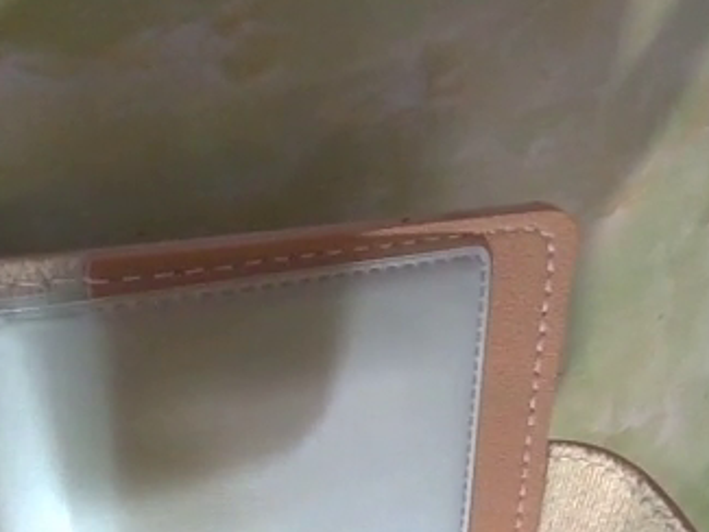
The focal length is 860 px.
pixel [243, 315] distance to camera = 9.3 cm.
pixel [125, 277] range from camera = 8.7 cm.
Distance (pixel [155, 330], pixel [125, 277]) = 0.6 cm.
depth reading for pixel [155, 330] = 9.0 cm.
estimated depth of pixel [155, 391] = 9.2 cm.
